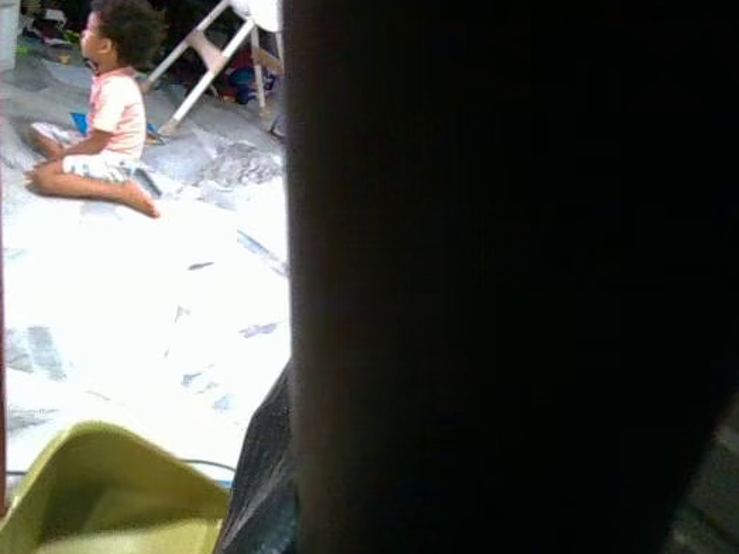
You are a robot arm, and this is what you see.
Of the spot at pixel (426,217) and the spot at pixel (85,339), is the latter farther from the camera? Yes or no?
yes
How far does the camera sit from the spot at pixel (71,331) (cm)?
117.3 centimetres
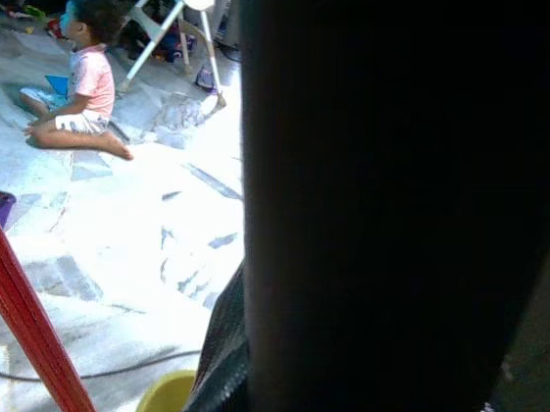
Of the spot at pixel (370,286) and the spot at pixel (141,302), is the latter farther from the camera? Yes or no?
yes
How far does the camera sit from the spot at pixel (311,245) (cm)?
6.4 centimetres
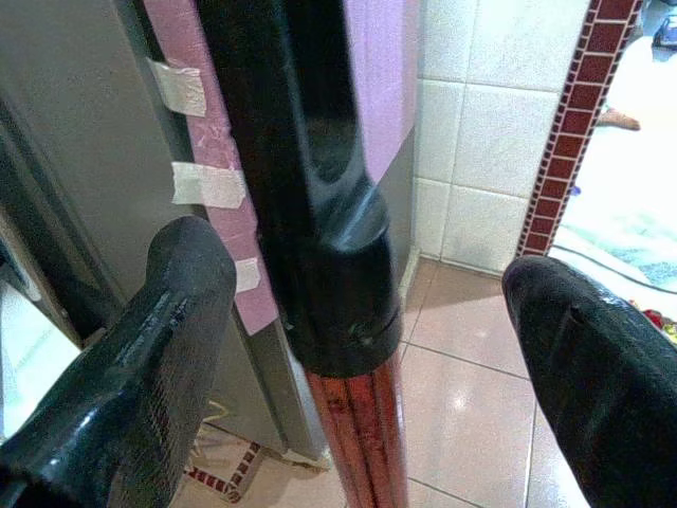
Of the spot at pixel (467,351) and the spot at pixel (171,165), is the latter farther from the camera? Yes or no?
no
How far does the camera sit from the spot at pixel (361,318) (cm)?
8.6 centimetres
